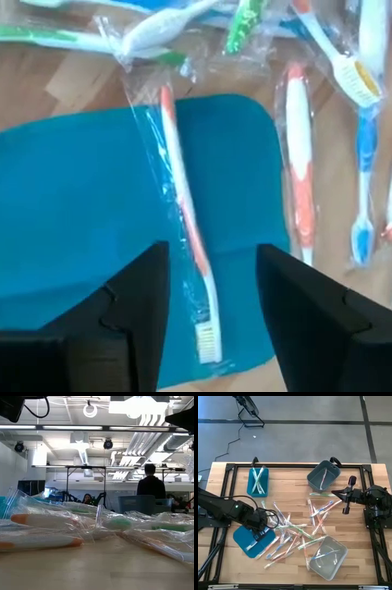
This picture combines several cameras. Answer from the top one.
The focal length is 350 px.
approach-axis distance from the jaw tips to the orange-handled toothbrush at (188, 217):
4.1 inches
fingertip distance (the flat teal lid at (63, 207)):
5.2 inches
